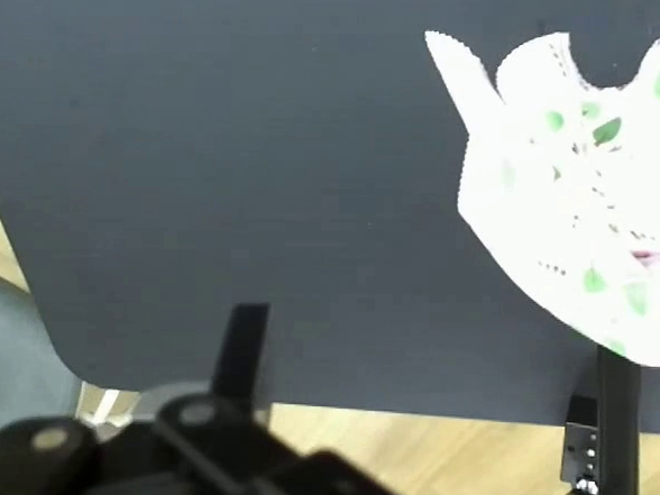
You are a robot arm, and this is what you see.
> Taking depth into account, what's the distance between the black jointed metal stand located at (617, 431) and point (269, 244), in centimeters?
32.1
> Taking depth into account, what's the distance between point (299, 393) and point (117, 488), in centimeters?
69.6
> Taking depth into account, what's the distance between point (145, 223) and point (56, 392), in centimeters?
83.6
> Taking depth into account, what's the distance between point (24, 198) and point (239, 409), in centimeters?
75.1
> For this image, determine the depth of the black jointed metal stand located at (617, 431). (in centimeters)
60.6
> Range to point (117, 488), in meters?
0.111
